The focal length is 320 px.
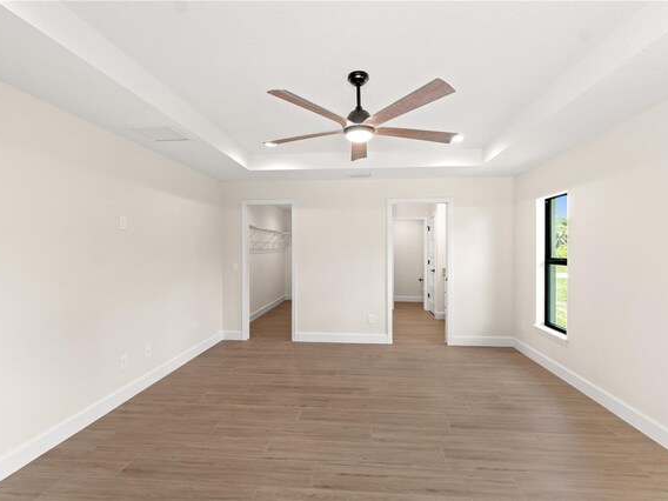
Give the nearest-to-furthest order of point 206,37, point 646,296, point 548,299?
point 206,37, point 646,296, point 548,299

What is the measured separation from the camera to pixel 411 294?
27.1 feet

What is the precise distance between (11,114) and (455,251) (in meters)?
4.54

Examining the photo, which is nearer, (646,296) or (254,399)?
(646,296)

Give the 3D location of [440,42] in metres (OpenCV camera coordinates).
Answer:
(0.62, -1.21, 1.84)

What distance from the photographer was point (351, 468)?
1.99 metres

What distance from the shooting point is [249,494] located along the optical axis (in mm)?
1806

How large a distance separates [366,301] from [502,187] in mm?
2507

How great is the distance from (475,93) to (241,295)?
12.9ft

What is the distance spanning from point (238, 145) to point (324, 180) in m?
1.37

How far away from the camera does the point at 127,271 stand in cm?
298

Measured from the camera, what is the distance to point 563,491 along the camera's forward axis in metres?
1.78

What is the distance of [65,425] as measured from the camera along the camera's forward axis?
2.35 metres

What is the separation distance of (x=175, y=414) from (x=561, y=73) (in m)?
3.90

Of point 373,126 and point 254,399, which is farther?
point 254,399

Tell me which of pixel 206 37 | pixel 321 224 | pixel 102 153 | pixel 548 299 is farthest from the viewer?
pixel 321 224

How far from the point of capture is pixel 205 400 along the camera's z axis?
293 cm

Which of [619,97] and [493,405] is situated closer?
[619,97]

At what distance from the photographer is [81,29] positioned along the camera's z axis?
1.70m

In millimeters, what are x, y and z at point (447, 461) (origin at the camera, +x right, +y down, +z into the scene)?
(737, 1368, 2048)

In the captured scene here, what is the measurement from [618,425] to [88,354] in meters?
4.18

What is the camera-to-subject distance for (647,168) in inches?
89.8

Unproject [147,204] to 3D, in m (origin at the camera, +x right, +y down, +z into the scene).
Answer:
(-1.87, -0.47, 3.24)
